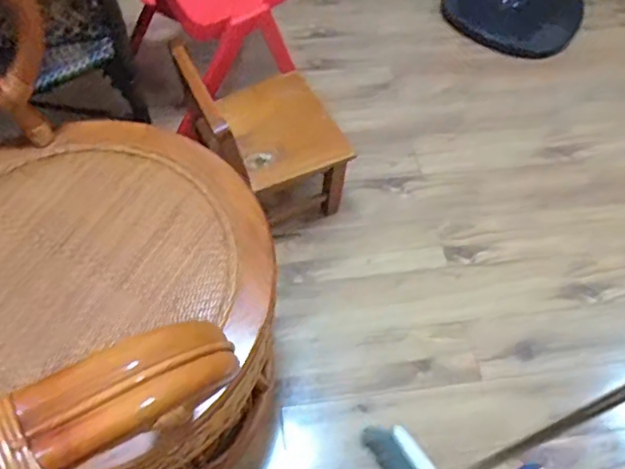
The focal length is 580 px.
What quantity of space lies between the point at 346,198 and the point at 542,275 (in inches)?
17.99

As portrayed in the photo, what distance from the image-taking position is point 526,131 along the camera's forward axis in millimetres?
1447

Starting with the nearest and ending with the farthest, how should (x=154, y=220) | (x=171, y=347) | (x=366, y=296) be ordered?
1. (x=171, y=347)
2. (x=154, y=220)
3. (x=366, y=296)

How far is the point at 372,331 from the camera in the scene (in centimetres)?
116.6

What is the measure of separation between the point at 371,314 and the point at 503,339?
27.1 cm

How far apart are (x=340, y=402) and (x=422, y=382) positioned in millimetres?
170

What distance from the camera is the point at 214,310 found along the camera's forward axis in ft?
2.415

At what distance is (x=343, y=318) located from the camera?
1191 millimetres

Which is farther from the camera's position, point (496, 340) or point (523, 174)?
point (523, 174)

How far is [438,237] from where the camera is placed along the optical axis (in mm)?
1278

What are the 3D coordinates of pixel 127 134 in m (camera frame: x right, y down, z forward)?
(-0.274, -0.149, 0.858)

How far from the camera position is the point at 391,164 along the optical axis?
1369 mm

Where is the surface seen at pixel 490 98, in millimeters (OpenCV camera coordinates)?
(455, -350, 1484)

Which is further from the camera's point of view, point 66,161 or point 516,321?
point 516,321

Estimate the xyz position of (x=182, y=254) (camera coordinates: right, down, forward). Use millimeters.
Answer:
(-171, 26, 757)

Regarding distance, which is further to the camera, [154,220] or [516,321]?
[516,321]

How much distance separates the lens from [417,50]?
161.3 centimetres

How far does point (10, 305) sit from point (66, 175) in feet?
0.652

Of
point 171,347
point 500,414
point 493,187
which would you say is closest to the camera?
point 171,347

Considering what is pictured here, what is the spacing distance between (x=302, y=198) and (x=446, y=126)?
427 millimetres

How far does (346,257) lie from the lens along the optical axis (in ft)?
4.165

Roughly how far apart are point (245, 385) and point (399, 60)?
1102 millimetres

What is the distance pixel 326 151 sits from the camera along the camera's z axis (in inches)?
44.95
